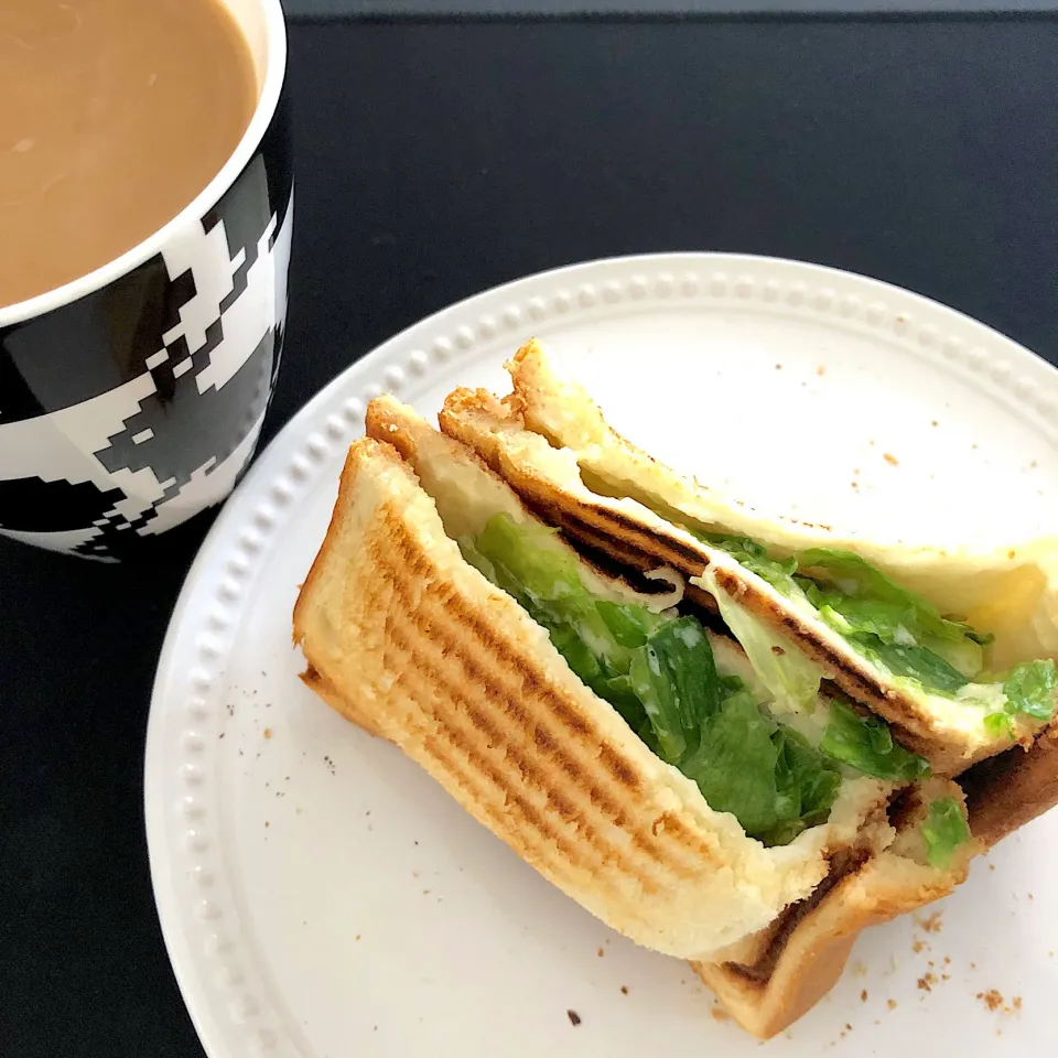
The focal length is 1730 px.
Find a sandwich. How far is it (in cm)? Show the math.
Pixel: (624, 712)
Edge pixels: (337, 497), (888, 916)
Apparent size = sqrt((888 - 337)^2 + (916 - 497)^2) = 692 px
Actual size ≈ 12.1 cm
Depth = focal length * actual size / apparent size = 1730 * 12.1 / 692 = 30.2 cm
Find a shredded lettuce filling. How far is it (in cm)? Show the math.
Pixel: (683, 692)
Edge pixels: (462, 540), (832, 798)
Apparent size = sqrt((832 - 462)^2 + (798 - 540)^2) = 451 px
Actual size ≈ 7.8 cm
Depth = focal length * actual size / apparent size = 1730 * 7.8 / 451 = 29.9 cm
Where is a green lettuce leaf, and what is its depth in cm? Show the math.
Pixel: (877, 596)
Edge pixels: (798, 557), (988, 640)
Apparent size = sqrt((988 - 798)^2 + (640 - 557)^2) = 207 px
Actual size ≈ 3.7 cm
Depth = focal length * actual size / apparent size = 1730 * 3.7 / 207 = 30.9 cm
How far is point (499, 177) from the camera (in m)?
0.411
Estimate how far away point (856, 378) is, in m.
0.368
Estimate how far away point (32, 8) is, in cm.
29.7
